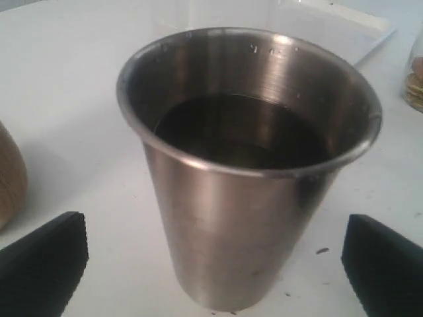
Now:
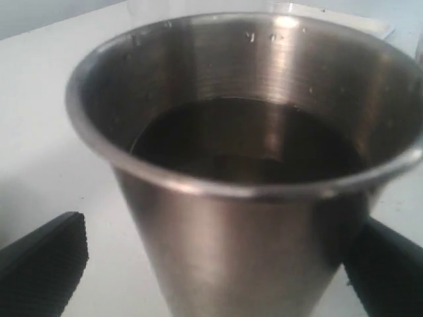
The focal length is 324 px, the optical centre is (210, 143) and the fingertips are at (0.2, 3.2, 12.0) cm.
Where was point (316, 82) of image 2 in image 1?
[303, 90]
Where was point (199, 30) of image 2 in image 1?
[213, 40]
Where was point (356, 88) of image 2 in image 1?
[331, 100]
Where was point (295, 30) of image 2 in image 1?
[289, 48]
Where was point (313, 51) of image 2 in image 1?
[302, 66]
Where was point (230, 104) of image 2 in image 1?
[233, 100]
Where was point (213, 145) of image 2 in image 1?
[216, 130]
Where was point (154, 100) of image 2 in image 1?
[173, 92]
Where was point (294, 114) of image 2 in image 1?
[283, 112]
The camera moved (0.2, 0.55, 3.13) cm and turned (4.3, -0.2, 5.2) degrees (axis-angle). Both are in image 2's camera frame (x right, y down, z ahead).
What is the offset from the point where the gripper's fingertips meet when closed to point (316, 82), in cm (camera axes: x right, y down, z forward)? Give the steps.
Match in image 1: (303, 90)
Lens distortion: small
With the camera's turn undone = (303, 90) rotated by (-4.3, 0.2, -5.2) degrees = (299, 106)
Disparity in y = 106 - 82 = 24 px
Pixels from centre = 106 - 143 = -37 px
Depth = (focal length × move down - pixels from centre × move ahead) / disparity = (324 × 0.55 - (-37) × 3.13) / 24 = (178.2 - (-115.81)) / 24 = 294.01 / 24 = 12.3 cm
Right of the camera = (x - centre x) × depth / focal length = (316 - 210) × 12.3 / 324 = 4.0 cm
Down from the camera = (y - centre y) × depth / focal length = (82 - 143) × 12.3 / 324 = -2.3 cm
Offset = (right, down, depth) - fingertips = (4.0, -2.3, 12.3) - (0.2, 3.2, 12.0) = (3.8, -5.5, 0.3) cm
Is that point where the fingertips would close? no
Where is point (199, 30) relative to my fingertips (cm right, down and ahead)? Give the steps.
Match in image 1: (213, 40)
Lens distortion: small
With the camera's turn undone = (213, 40) rotated by (-4.3, 0.2, -5.2) degrees = (206, 66)
Disparity in y = 66 - 30 = 36 px
Pixels from centre = 66 - 143 = -77 px
Depth = (focal length × move down - pixels from centre × move ahead) / disparity = (324 × 0.55 - (-77) × 3.13) / 36 = (178.2 - (-241.01)) / 36 = 419.21 / 36 = 11.6 cm
Right of the camera = (x - centre x) × depth / focal length = (199 - 210) × 11.6 / 324 = -0.4 cm
Down from the camera = (y - centre y) × depth / focal length = (30 - 143) × 11.6 / 324 = -4.0 cm
Offset = (right, down, depth) - fingertips = (-0.4, -4.0, 11.6) - (0.2, 3.2, 12.0) = (-0.6, -7.2, -0.4) cm
Is that point where the fingertips would close? no
